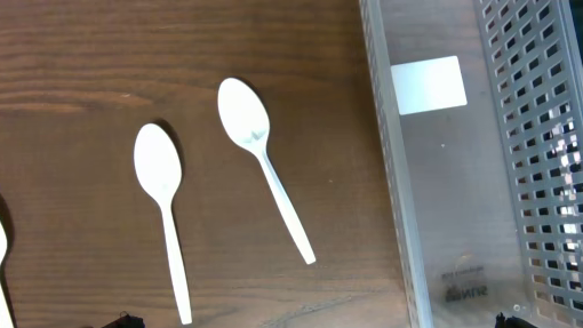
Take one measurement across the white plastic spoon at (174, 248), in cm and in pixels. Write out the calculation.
Real size ≈ 17.1 cm
Endpoints: (149, 123), (189, 323)
Size in the image = √((189 − 149)² + (323 − 123)²) = 204 px
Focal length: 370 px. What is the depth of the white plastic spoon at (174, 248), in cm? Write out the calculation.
Distance = focal length × real size / size in the image = 370 × 17.1 / 204 = 31.0 cm
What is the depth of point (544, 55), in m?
0.257
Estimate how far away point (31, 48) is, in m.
0.326
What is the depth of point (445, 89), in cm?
32.4
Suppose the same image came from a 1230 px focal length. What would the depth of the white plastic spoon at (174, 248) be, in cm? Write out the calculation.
Distance = focal length × real size / size in the image = 1230 × 17.1 / 204 = 103.1 cm
